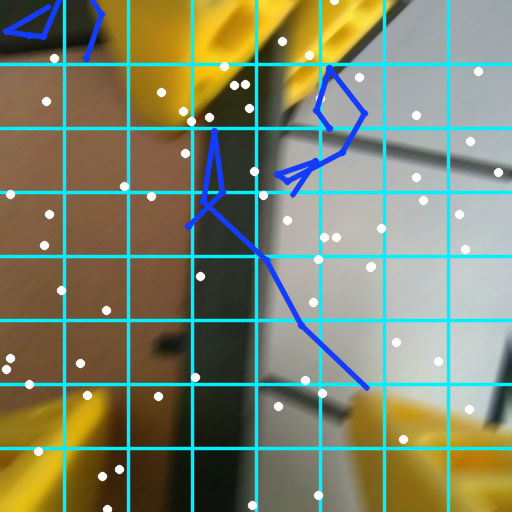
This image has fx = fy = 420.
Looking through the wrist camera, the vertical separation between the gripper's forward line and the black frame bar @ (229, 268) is 0.031 meters up.
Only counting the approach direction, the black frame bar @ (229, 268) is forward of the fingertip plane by 0.009 meters.
